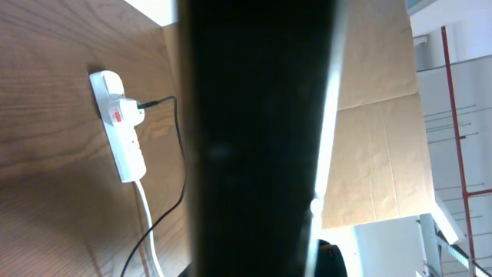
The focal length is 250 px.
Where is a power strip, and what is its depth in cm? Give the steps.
Pixel: (121, 115)
Edge pixels: (108, 70), (142, 176)
Apparent size = √((142 − 108)² + (176 − 70)²) = 111 px
Physical size ≈ 20.2 cm
Depth = focal length × physical size ÷ apparent size = 250 × 20.2 ÷ 111 = 45.5 cm
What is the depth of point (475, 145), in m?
2.758
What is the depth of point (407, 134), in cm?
79.2
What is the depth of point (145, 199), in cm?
52.2
